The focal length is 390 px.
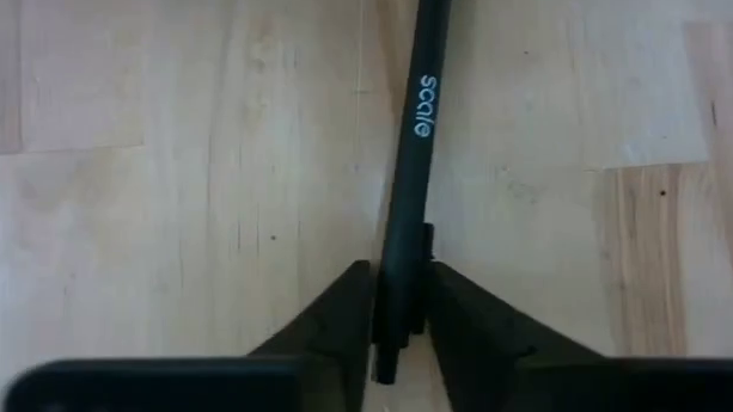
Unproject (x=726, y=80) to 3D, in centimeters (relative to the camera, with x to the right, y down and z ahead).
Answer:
(11.8, -4.1, 12.7)

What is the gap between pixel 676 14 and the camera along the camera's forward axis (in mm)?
129

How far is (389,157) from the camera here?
4.52 inches

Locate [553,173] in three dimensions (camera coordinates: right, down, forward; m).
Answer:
(0.057, -0.010, 0.119)

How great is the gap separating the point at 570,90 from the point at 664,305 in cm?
7.2

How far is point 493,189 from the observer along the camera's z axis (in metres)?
0.117

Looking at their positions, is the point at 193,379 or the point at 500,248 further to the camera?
the point at 500,248

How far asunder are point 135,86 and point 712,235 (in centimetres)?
18.2

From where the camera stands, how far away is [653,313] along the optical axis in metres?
0.117

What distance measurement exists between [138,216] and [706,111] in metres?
0.179

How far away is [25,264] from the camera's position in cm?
10.5

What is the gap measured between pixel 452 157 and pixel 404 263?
0.126 feet

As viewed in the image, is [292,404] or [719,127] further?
[719,127]

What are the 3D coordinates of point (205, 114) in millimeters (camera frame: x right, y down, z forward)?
(-47, -27, 113)

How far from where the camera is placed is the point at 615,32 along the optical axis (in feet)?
0.416

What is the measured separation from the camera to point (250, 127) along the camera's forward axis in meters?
0.114

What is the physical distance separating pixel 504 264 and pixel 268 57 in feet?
0.308

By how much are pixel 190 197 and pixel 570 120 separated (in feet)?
0.385

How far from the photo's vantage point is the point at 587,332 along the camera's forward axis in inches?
4.51

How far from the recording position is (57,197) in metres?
0.107

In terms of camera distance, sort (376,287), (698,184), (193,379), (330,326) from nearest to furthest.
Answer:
(193,379), (330,326), (376,287), (698,184)

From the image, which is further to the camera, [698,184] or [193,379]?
[698,184]

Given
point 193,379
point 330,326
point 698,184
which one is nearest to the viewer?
point 193,379
